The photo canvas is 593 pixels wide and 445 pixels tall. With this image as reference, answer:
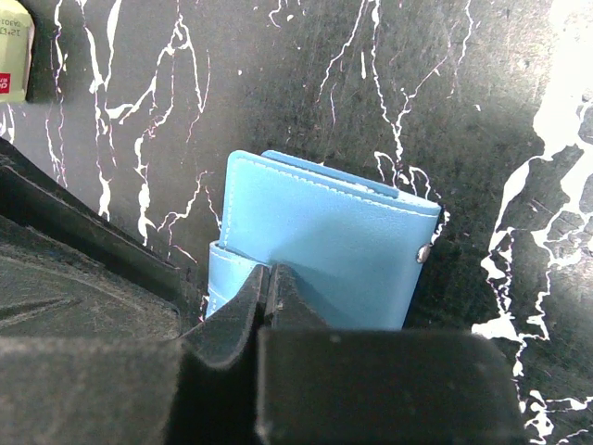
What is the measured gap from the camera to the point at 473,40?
0.12 meters

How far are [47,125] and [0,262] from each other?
174 millimetres

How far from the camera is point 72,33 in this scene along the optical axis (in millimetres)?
212

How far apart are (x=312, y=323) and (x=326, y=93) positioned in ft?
0.29

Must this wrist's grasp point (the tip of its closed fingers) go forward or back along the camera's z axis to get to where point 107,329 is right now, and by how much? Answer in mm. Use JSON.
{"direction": "back", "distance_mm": 24}

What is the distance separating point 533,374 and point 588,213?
0.05 metres

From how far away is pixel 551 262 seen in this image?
120 millimetres

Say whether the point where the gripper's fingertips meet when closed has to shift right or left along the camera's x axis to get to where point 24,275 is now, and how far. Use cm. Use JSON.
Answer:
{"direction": "left", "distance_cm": 6.4}

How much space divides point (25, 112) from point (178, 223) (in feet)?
0.47

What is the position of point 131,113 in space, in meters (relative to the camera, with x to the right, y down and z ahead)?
(-0.083, -0.055, 0.201)

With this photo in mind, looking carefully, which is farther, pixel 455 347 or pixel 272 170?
pixel 272 170

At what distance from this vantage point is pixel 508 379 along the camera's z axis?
0.106 feet

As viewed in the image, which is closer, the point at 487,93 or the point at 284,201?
the point at 487,93

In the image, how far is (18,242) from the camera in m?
0.10

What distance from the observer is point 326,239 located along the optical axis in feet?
0.46

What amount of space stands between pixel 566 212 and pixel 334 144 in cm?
7.6

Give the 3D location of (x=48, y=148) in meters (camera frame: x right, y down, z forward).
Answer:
(-0.154, -0.046, 0.246)

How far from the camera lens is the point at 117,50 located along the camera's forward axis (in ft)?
0.65

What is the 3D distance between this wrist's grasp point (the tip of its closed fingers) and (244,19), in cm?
9.9

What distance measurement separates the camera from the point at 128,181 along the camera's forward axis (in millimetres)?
212

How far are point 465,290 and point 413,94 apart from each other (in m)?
0.07

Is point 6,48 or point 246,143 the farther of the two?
point 6,48

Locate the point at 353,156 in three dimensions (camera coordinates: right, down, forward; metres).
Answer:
(0.020, -0.024, 0.145)

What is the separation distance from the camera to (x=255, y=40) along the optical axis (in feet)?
0.51

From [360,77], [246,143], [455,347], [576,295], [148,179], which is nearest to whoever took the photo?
[455,347]

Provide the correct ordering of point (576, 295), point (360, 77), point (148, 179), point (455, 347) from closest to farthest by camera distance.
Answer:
point (455, 347), point (576, 295), point (360, 77), point (148, 179)

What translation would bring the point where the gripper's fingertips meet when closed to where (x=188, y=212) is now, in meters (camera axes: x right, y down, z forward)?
(-0.043, -0.024, 0.045)
